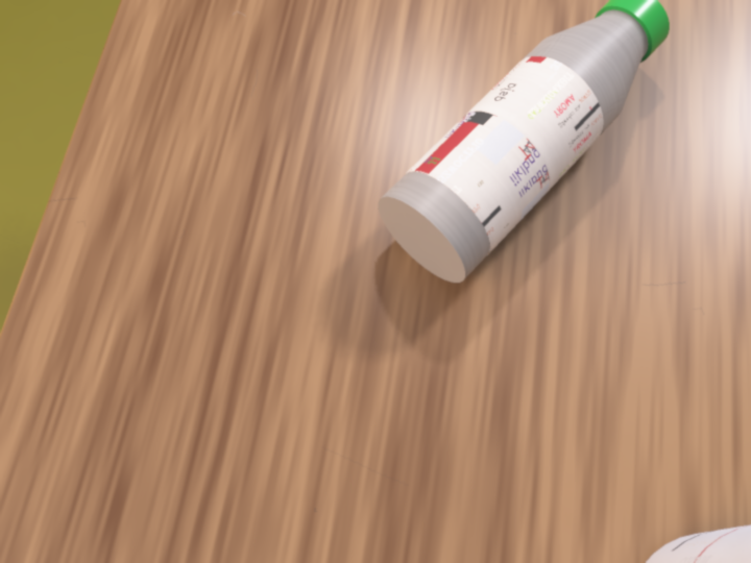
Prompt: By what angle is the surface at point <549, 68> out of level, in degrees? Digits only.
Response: 15

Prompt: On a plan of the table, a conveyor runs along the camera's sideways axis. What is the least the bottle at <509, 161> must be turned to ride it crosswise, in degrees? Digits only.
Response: 47

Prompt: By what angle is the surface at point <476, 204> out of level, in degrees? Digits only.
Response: 30

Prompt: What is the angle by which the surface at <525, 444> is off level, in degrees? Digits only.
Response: 0

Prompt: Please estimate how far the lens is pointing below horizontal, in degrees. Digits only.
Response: 68

